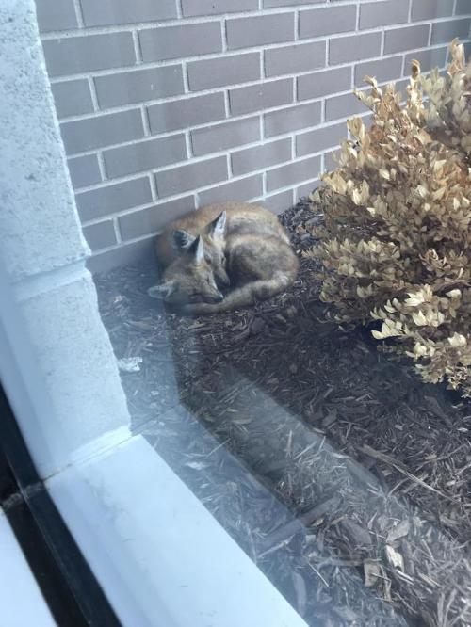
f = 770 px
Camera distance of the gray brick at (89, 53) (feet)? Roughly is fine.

about 7 feet

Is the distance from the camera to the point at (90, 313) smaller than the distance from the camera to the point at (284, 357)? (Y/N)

Y

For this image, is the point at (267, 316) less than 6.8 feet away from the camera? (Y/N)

N

